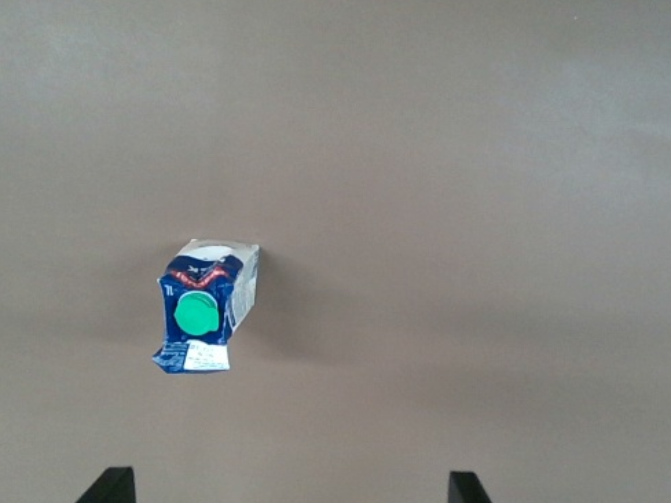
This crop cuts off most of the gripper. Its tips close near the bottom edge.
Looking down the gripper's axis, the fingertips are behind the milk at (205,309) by 0.25 m.
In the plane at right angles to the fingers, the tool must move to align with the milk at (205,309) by 0.08 m to the left and 0.02 m up.
